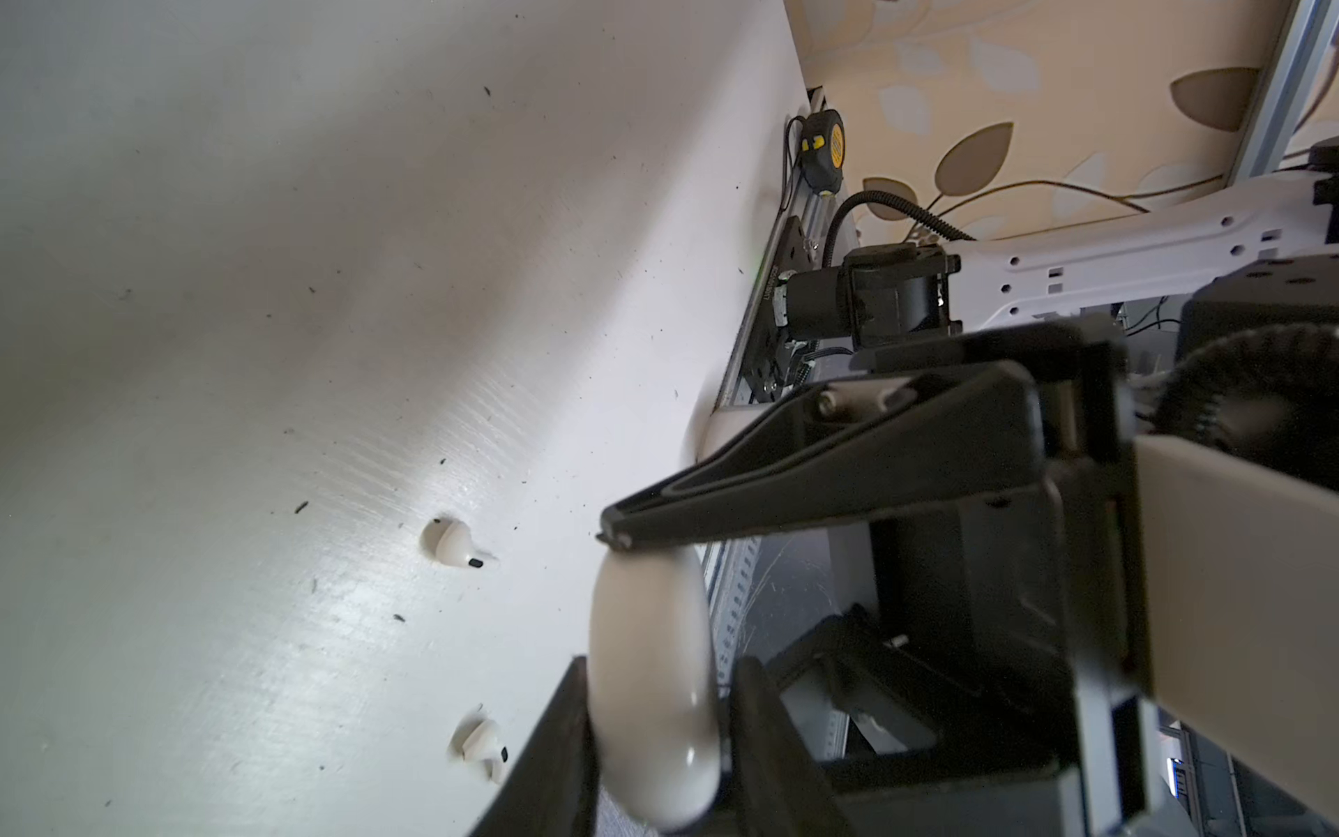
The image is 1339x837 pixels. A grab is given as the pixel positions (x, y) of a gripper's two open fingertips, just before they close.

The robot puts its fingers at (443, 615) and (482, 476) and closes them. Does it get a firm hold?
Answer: Yes

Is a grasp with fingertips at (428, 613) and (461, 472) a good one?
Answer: Yes

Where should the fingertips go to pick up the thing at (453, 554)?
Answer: [[435, 594], [473, 496]]

